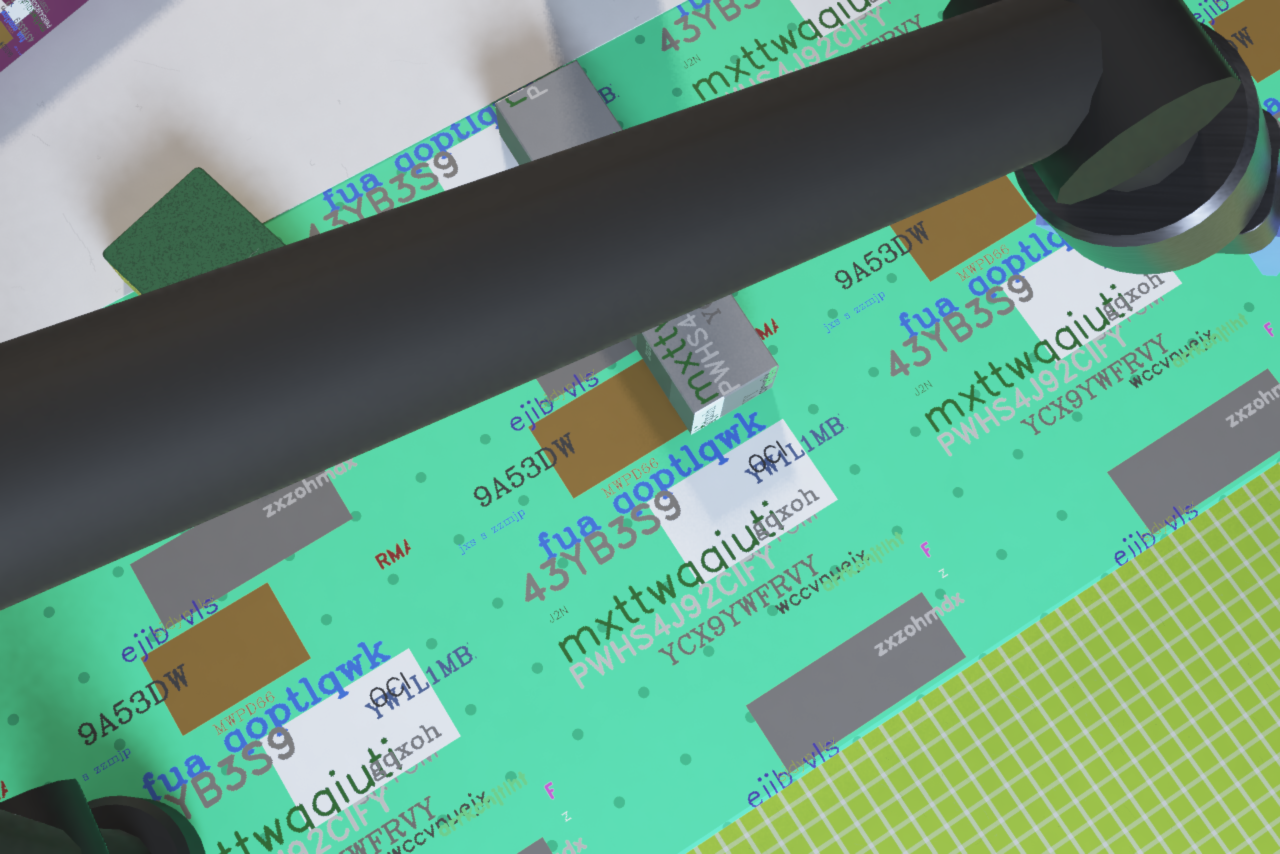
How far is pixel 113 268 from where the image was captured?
756mm

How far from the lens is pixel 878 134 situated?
33.9cm

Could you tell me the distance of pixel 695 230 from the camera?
0.31m

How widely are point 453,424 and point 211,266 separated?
0.459 ft

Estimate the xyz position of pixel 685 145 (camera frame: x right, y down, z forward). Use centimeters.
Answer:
(0.9, -5.8, 31.6)

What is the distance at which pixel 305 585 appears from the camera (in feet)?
2.43

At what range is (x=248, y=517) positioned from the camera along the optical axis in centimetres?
74.8

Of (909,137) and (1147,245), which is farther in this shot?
(1147,245)

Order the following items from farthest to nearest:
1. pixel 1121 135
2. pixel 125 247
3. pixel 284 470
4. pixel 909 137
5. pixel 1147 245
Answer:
pixel 125 247 → pixel 1147 245 → pixel 1121 135 → pixel 909 137 → pixel 284 470

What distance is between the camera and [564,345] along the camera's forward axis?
301 mm

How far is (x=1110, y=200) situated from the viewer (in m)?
0.47

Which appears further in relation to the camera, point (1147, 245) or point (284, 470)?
point (1147, 245)

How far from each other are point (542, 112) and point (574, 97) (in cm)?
1.8

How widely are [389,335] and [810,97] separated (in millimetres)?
117

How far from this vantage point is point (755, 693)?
73.0 cm

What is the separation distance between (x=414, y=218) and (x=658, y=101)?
0.54 metres

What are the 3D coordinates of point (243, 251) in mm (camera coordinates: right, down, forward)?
(-193, -86, 748)

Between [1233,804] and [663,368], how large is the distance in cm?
96.5

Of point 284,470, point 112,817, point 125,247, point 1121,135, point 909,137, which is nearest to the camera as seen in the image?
point 284,470

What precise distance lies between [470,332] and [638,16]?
0.58m

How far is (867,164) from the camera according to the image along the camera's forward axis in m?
0.34

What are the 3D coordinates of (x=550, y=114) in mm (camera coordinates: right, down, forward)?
(-45, -157, 770)
